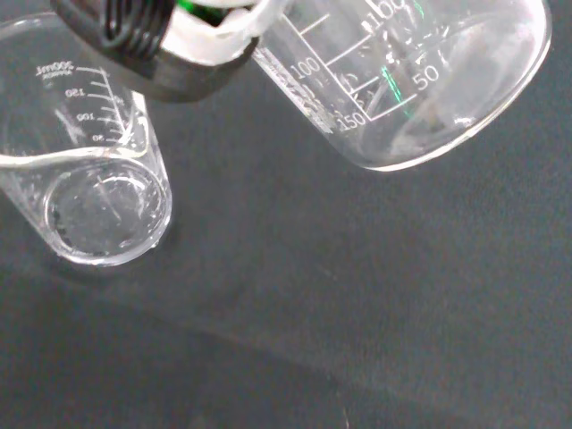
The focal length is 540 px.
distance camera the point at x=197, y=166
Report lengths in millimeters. ~293 mm
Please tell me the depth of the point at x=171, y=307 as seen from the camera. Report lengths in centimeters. ~25.7 cm
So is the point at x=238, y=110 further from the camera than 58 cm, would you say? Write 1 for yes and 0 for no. 0
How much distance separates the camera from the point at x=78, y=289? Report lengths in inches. ~10.1 in
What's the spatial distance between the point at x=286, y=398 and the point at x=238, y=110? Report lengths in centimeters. ~16.0 cm
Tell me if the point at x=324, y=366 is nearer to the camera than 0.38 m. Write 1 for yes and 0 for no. 1
